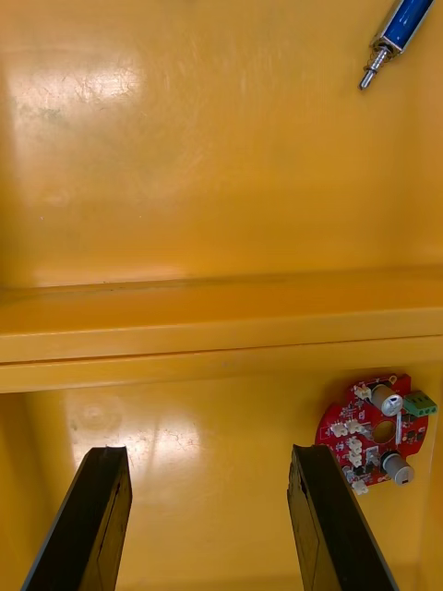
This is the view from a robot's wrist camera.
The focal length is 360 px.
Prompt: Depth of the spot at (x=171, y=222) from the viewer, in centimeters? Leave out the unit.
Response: 22.4

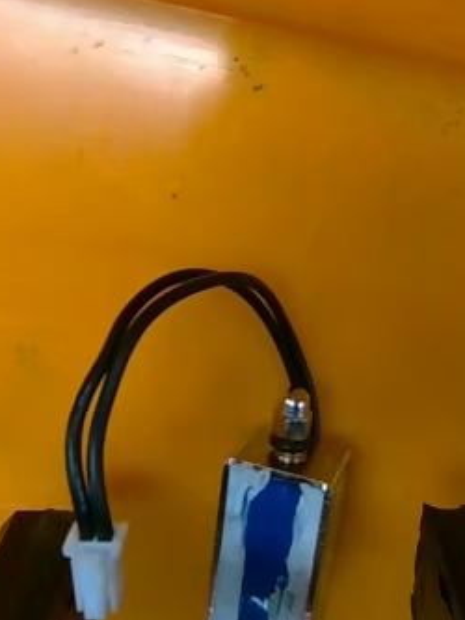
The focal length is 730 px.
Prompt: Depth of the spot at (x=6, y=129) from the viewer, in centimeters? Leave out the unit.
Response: 10.8

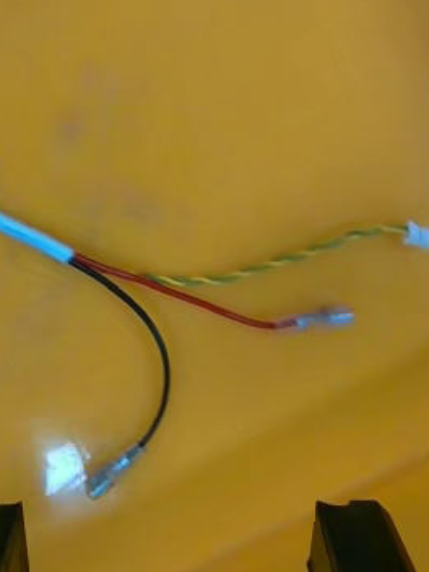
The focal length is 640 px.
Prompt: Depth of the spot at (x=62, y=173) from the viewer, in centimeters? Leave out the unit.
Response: 16.4

